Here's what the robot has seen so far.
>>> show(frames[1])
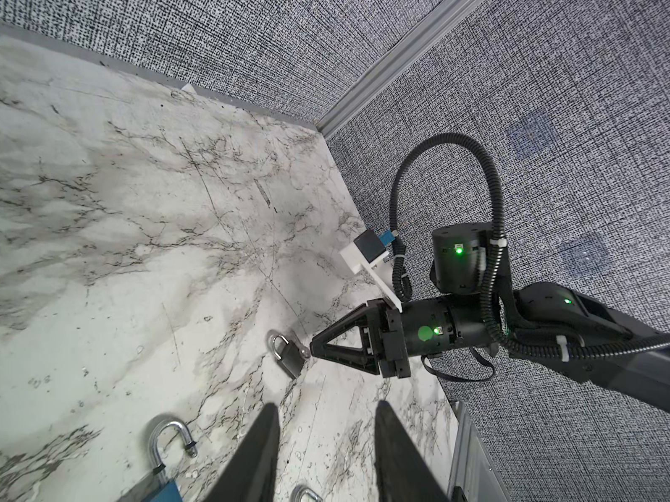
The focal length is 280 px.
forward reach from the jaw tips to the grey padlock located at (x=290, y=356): 7.3 in
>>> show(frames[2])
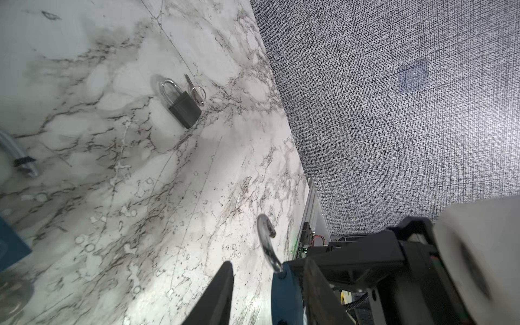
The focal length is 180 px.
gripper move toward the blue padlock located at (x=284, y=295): 0.4 in to the right; 1.1 in down; 0.2 in forward
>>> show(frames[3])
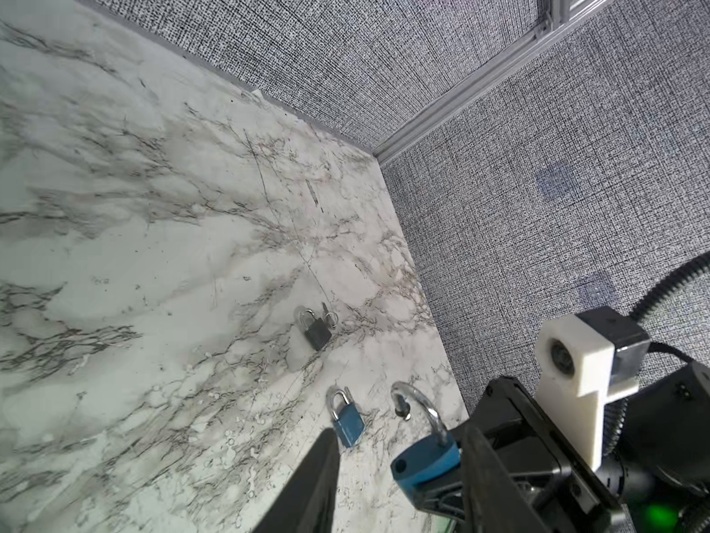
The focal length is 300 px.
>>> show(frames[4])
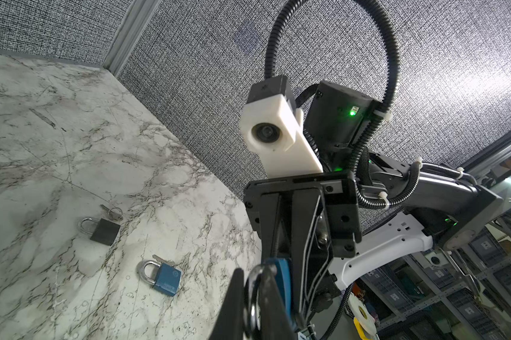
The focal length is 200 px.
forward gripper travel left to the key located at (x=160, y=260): 6.8 in
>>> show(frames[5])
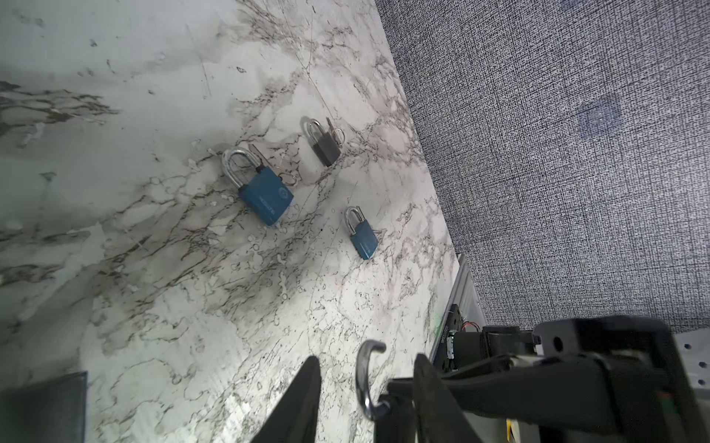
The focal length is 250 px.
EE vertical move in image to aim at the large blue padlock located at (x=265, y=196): Up
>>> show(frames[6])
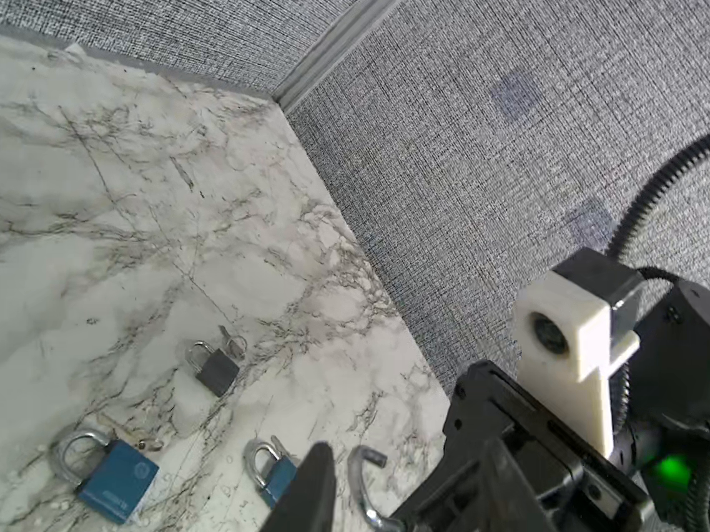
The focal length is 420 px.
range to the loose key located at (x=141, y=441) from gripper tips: 12.1 in
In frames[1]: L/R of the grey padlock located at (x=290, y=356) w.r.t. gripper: Left
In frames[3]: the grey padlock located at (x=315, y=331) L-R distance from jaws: 4.0 in to the left
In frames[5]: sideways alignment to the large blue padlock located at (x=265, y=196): 3.2 in to the left
